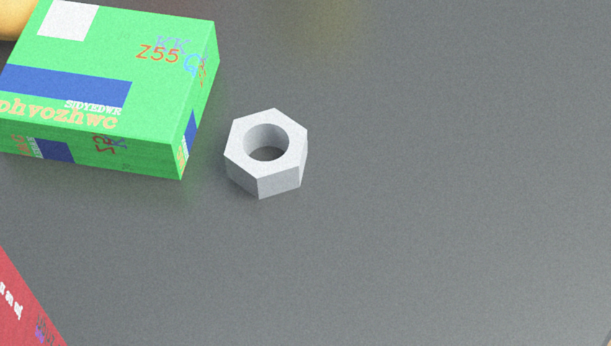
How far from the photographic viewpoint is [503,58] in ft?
1.304

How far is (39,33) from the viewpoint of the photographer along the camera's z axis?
1.217 feet

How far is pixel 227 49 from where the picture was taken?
0.403m

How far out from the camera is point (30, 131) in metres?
0.351

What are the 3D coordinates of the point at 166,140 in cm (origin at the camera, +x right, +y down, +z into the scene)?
(-5.7, -1.3, 33.8)

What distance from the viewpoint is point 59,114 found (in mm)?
345

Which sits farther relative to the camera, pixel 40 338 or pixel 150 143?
pixel 150 143

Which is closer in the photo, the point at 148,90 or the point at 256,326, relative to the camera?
the point at 256,326

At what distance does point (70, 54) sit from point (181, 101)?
2.25 inches

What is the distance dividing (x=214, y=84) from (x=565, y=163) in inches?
6.46

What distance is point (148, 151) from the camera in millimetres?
345

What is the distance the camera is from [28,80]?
356 millimetres

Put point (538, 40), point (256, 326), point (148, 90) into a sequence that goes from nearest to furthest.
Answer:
1. point (256, 326)
2. point (148, 90)
3. point (538, 40)

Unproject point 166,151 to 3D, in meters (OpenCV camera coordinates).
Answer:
(-0.058, -0.009, 0.343)

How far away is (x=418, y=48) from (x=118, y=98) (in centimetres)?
14.6

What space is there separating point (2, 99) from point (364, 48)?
0.168 metres

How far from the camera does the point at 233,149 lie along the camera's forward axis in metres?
0.349

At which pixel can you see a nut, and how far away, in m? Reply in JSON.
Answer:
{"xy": [259, 136], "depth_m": 0.364}
